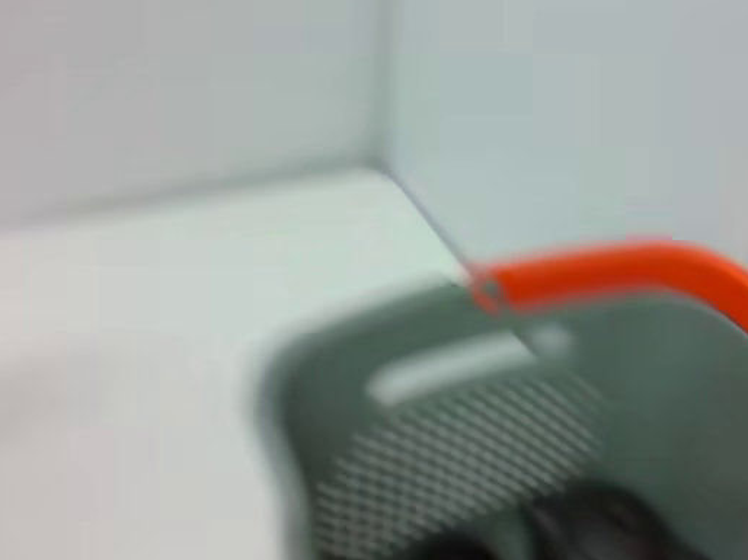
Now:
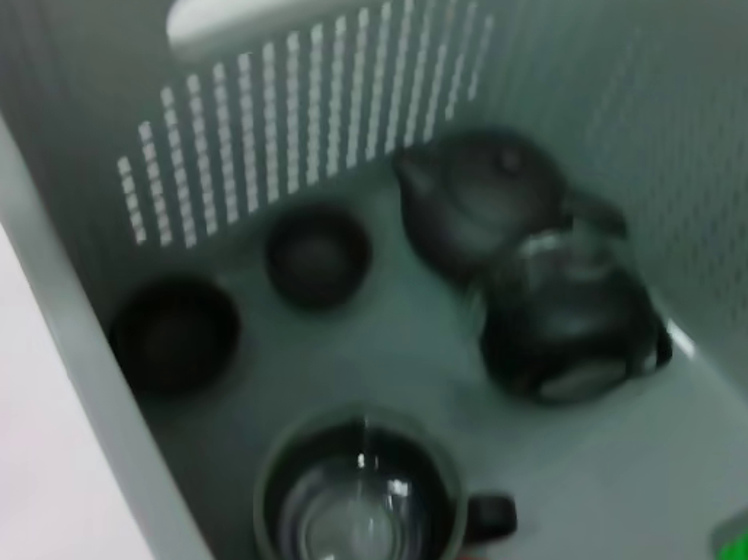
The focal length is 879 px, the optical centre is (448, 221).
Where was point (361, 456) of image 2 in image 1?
out of view
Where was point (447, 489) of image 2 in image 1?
out of view
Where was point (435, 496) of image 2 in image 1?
out of view
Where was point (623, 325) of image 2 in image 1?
out of view
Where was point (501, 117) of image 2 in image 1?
[620, 477]
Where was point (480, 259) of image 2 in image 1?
out of view
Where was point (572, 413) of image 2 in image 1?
out of view
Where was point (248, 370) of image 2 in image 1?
out of view
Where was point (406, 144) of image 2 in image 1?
[540, 493]
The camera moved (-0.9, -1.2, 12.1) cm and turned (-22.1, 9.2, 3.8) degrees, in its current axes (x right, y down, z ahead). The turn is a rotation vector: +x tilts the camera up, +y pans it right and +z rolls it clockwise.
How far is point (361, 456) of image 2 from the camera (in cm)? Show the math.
Same point in image 1: out of view, so can't triangulate
Estimated depth ~ 35.5 cm
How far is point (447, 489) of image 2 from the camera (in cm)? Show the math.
Same point in image 1: out of view, so can't triangulate
Estimated depth ~ 33.8 cm
